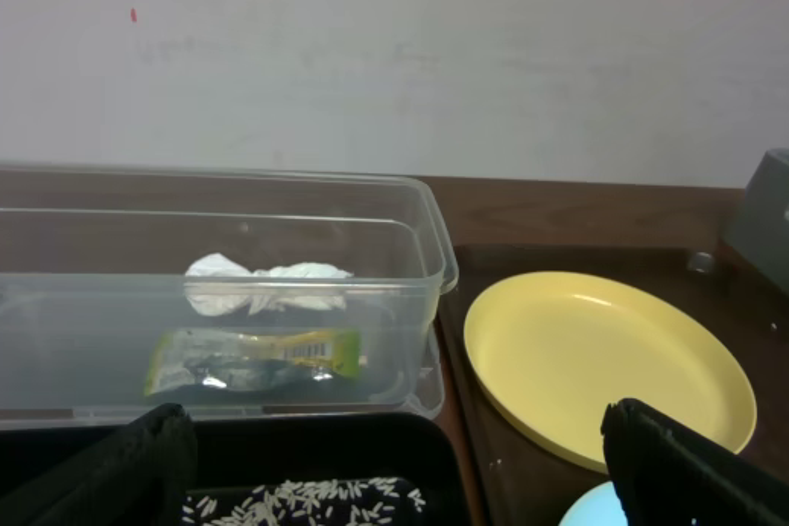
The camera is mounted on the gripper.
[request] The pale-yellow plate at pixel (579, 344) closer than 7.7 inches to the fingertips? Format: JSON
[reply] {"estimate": false}
